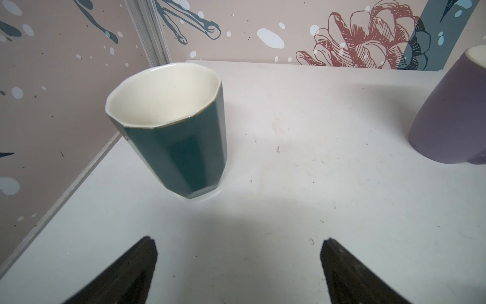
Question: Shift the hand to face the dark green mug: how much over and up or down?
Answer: Left: 7.5 centimeters, then up: 4.5 centimeters.

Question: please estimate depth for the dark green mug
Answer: Approximately 17.0 centimeters.

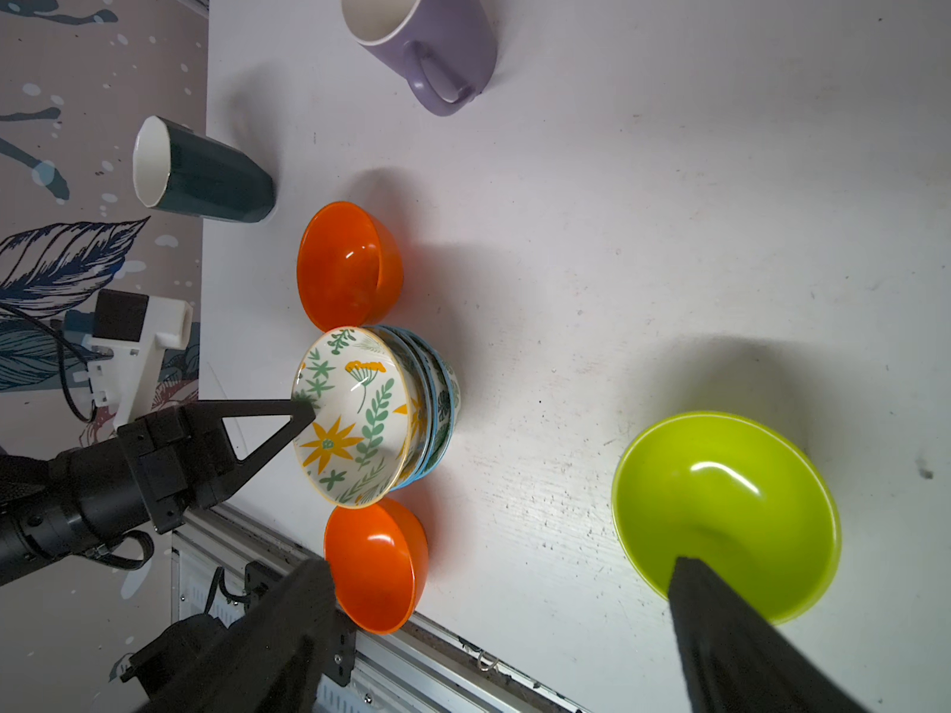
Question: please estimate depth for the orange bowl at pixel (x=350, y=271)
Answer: Approximately 39.7 centimeters.

